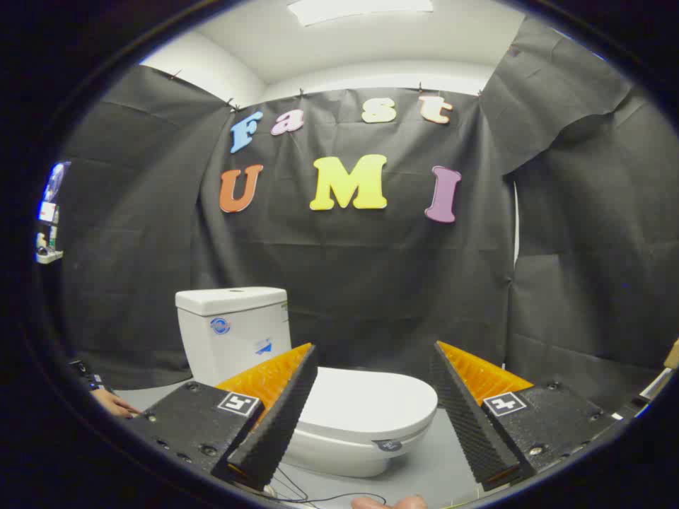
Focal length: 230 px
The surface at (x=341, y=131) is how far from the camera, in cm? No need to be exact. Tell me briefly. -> From the lens, the surface at (x=341, y=131) is about 107cm away.
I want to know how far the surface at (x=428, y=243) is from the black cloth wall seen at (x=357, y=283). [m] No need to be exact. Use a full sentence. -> In the real scene, the surface at (x=428, y=243) and the black cloth wall seen at (x=357, y=283) are separated by 0.40m, point to point.
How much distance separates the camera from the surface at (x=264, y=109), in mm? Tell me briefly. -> The surface at (x=264, y=109) appears at a camera distance of 1210mm.
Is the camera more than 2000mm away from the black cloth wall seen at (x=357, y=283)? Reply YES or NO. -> NO
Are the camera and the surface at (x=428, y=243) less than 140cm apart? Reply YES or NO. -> YES
